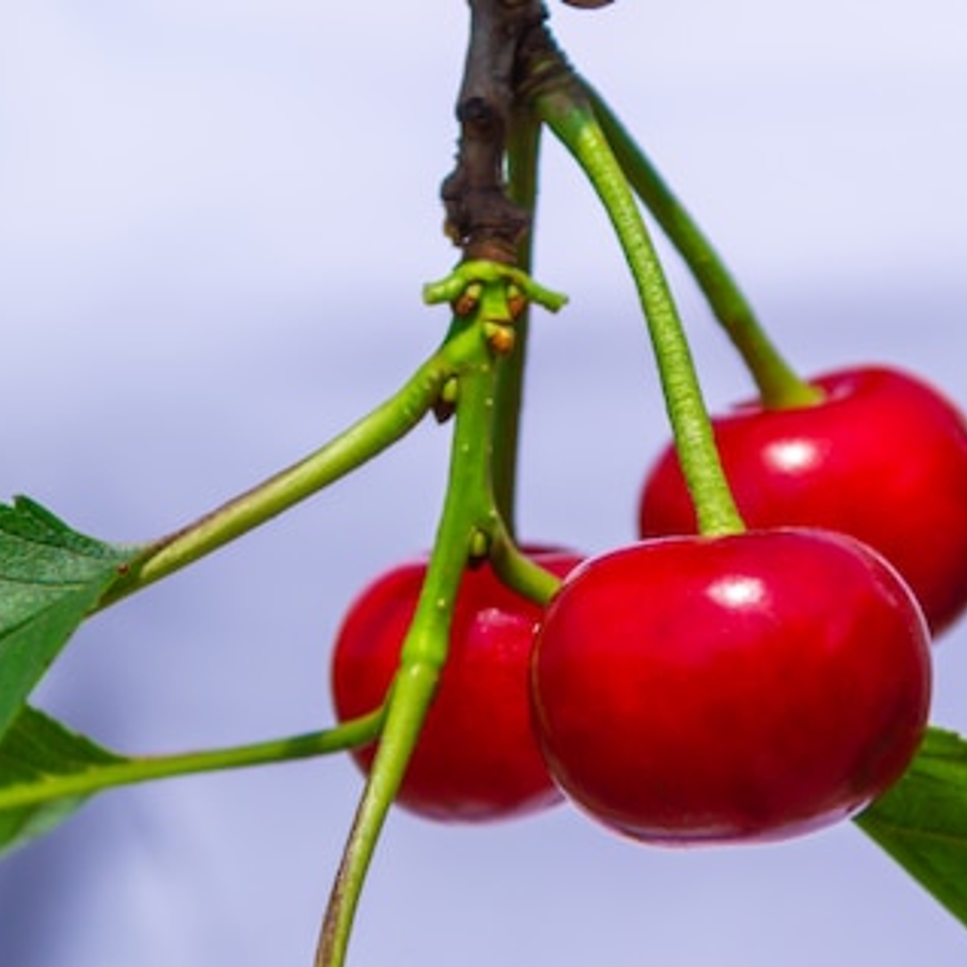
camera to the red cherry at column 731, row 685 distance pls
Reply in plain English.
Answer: It's about 22.2 centimeters away.
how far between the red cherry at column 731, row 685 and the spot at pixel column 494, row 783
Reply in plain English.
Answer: Approximately 3.9 centimeters.
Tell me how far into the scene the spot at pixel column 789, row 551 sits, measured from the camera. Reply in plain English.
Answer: That's 22.5 centimeters.
